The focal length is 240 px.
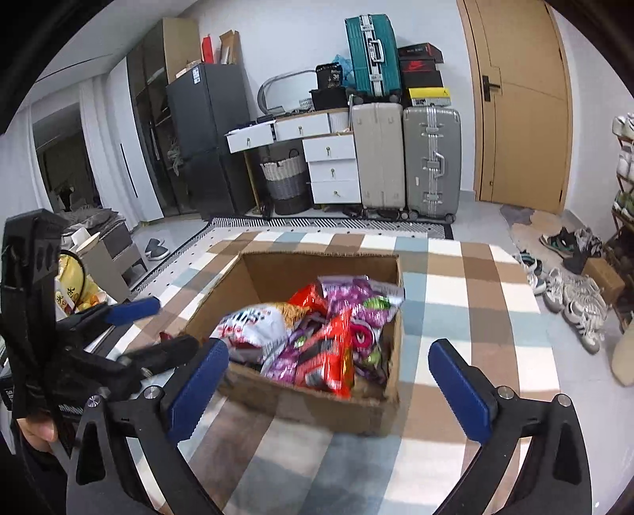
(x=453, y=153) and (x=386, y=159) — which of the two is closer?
(x=453, y=153)

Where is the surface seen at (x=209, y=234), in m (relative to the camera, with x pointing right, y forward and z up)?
(-1.018, 1.877, 0.334)

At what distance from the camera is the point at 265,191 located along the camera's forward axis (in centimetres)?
202.8

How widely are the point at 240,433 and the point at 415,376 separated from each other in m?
0.20

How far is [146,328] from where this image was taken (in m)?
0.35

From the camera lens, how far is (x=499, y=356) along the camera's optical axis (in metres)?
0.23

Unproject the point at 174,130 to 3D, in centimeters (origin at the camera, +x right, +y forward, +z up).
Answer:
(-154.9, 175.6, 144.0)

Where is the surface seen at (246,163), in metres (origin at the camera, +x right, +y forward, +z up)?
(-0.682, 1.788, 0.917)

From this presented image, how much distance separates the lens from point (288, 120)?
1.40 m

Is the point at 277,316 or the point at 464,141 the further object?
the point at 464,141

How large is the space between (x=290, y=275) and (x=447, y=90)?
160.6 centimetres

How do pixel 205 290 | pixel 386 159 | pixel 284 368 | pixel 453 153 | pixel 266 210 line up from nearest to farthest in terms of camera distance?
pixel 284 368 < pixel 205 290 < pixel 453 153 < pixel 386 159 < pixel 266 210

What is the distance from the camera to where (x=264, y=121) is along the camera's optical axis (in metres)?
1.48

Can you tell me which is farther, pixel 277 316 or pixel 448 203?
pixel 448 203

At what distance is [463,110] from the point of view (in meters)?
1.38

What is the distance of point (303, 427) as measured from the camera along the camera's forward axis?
20.7cm

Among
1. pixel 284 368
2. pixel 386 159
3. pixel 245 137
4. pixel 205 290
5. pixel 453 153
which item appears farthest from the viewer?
pixel 245 137

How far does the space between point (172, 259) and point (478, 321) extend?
1992 mm

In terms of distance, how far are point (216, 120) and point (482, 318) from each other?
7.013 ft

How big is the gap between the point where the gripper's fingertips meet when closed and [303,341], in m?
0.07

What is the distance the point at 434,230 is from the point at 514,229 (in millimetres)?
639

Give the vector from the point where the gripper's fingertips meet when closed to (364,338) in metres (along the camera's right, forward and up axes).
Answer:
(0.027, 0.056, -0.014)

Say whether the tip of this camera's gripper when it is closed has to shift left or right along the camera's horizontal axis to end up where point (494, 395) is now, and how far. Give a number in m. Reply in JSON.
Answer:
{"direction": "right", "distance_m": 0.055}

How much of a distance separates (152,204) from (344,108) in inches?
105.01

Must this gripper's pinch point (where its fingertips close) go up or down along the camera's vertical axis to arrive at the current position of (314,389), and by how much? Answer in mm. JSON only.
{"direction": "down", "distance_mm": 44}

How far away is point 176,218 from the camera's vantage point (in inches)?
100.30

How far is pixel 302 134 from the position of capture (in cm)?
143.7
